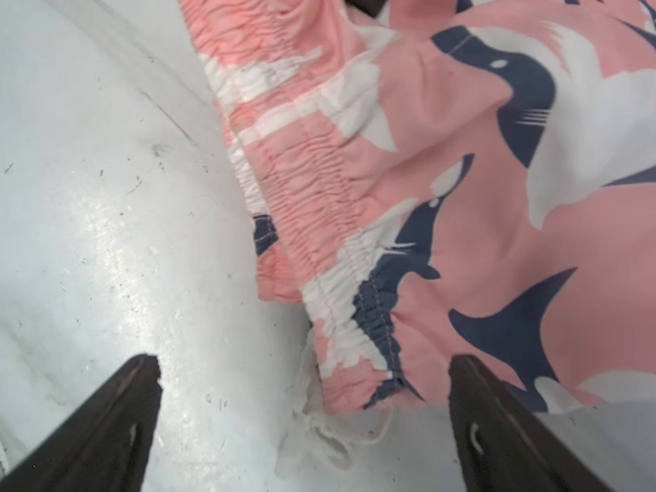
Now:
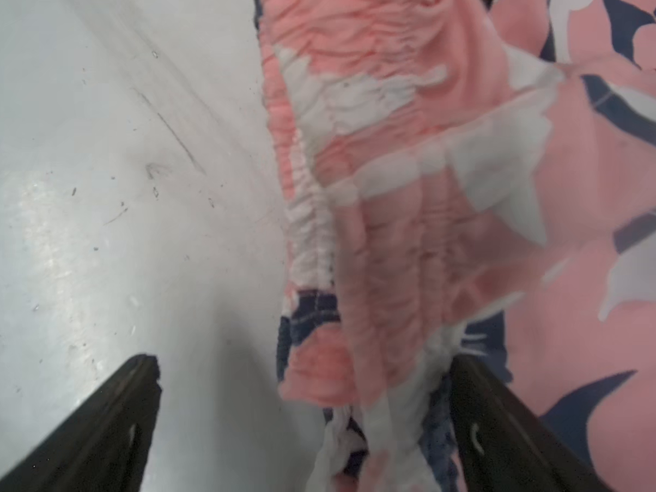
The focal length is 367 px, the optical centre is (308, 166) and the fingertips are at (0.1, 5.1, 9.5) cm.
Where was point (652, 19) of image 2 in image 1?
out of view
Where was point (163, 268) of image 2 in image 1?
[173, 223]
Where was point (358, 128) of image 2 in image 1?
[257, 96]
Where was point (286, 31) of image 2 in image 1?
[202, 43]
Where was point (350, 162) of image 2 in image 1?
[252, 117]
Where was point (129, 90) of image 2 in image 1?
[134, 90]
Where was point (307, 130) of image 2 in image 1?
[222, 102]
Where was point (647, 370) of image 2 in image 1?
[588, 266]
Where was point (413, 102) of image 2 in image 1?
[299, 73]
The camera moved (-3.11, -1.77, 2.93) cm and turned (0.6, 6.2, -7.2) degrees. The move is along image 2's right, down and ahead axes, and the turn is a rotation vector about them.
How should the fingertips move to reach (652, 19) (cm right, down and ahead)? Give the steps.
In image 1: out of view, so can't triangulate
Estimated depth ≈ 19.4 cm
Right of the camera ≈ 18.3 cm
Down from the camera ≈ -7.3 cm
From the fingertips = (right, down, depth) - fingertips = (18.3, -7.3, 19.4) - (0.1, 5.1, 9.5) = (18.2, -12.4, 9.9) cm
If I closed now, would that point be between the fingertips? no
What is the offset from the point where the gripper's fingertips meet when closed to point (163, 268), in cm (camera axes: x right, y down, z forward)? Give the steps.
In image 1: (173, 223)
Lens distortion: small
Without the rotation = (173, 223) rotated by (-0.6, -6.2, 7.2) degrees = (119, 209)
Parallax in y = 209 - 268 = -59 px
Pixels from centre = 209 - 166 = 43 px
Depth = (focal length · move down - pixels from centre · move ahead) / parallax = (367 · (-1.77) - 43 · 2.93) / (-59) = (-649.59 - 125.99) / (-59) = -775.58 / (-59) = 13.1 cm
Right of the camera ≈ -5.2 cm
Down from the camera ≈ 3.4 cm
From the fingertips = (right, down, depth) - fingertips = (-5.2, 3.4, 13.1) - (0.1, 5.1, 9.5) = (-5.3, -1.7, 3.6) cm
If I closed now, would that point be between the fingertips? no
